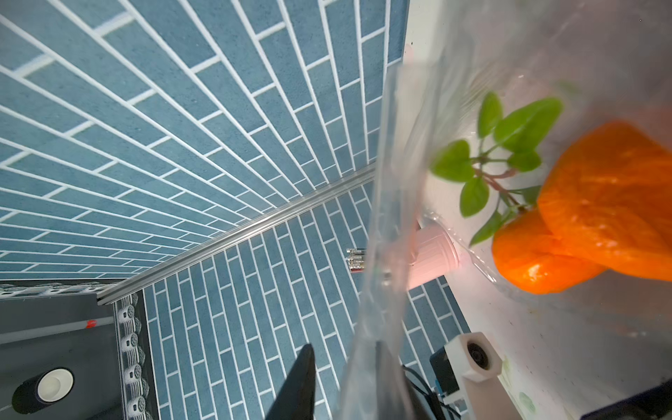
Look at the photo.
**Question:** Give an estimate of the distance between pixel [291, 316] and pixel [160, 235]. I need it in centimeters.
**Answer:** about 37.2 centimeters

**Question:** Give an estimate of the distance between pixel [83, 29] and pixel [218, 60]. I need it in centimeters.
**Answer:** about 10.6 centimeters

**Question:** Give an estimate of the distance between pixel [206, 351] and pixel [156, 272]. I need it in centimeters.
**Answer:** about 27.0 centimeters

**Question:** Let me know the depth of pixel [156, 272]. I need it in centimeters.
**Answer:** about 71.1 centimeters

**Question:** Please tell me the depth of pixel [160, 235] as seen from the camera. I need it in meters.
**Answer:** about 0.563 meters

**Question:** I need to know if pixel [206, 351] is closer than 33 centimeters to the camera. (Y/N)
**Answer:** N

